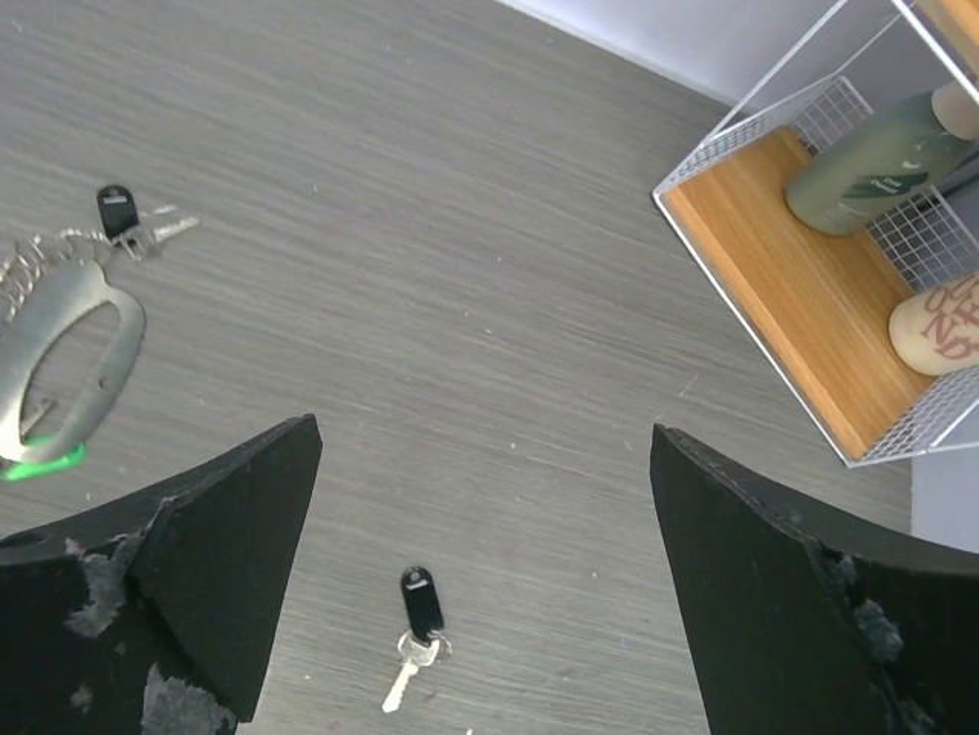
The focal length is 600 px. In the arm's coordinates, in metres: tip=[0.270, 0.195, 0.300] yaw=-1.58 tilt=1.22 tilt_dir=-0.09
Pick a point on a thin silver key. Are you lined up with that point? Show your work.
Thin silver key: pixel (416, 654)
Spot straight below the gripper: (397, 525)
Gap right in the picture ≈ 0.017 m
Gap up in the picture ≈ -0.082 m
Picture right, in the arm's axes = (cos(yaw), sin(yaw)) = (cos(-1.58), sin(-1.58)) = (-0.009, -1.000)
Picture up, in the arm's axes = (-sin(yaw), cos(yaw)) = (1.000, -0.009)
Move = gap right × picture right + gap up × picture up = 0.017 × (-0.009, -1.000) + (-0.082) × (1.000, -0.009) = (-0.082, -0.016) m
Target = tip + move = (0.270, 0.195) + (-0.082, -0.016) = (0.188, 0.179) m
Length of the move = √((-0.082)² + (-0.016)²) = 0.084 m
Lined up (within 0.02 m)? 0.084 ≥ 0.02, so no
